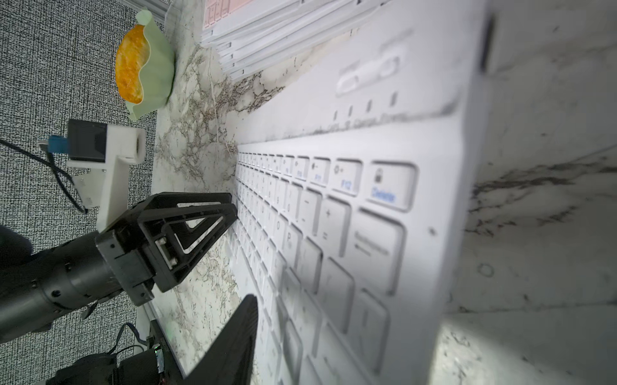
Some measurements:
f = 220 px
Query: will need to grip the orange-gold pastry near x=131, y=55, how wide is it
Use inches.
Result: I'd estimate 2.3 inches.
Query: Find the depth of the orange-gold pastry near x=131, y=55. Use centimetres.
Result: Roughly 42.6 centimetres.
